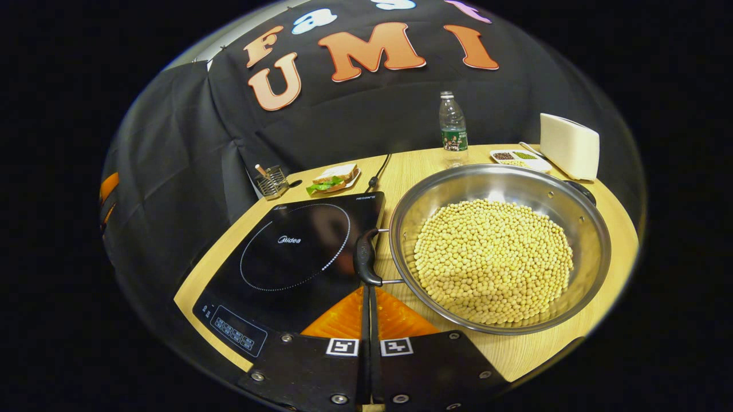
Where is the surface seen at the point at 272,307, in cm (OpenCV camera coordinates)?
(-10.7, 12.4, 15.8)

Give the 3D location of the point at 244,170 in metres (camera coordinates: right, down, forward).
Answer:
(-0.628, -0.232, 0.761)

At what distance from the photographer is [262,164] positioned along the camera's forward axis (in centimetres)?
81.5

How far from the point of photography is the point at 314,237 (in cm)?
25.4

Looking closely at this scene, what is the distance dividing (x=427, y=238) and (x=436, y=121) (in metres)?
0.584

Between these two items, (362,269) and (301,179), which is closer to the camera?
(362,269)

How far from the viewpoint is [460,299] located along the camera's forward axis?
0.144 m

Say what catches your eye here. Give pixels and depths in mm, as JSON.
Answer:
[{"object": "pot", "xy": [498, 252], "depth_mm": 177}, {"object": "cooktop", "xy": [292, 252], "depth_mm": 235}]

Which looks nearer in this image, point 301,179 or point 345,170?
point 345,170

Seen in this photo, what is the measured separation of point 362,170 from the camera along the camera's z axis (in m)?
0.573

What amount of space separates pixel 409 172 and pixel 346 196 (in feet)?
0.732

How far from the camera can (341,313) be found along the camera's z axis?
101 millimetres

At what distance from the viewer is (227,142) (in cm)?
65.7

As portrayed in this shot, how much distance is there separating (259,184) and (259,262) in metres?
0.407

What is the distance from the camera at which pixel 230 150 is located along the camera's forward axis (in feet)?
2.228

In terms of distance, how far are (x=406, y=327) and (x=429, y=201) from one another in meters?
0.202

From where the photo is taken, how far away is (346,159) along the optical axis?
76.1 centimetres

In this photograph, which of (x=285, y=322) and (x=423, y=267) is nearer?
(x=285, y=322)
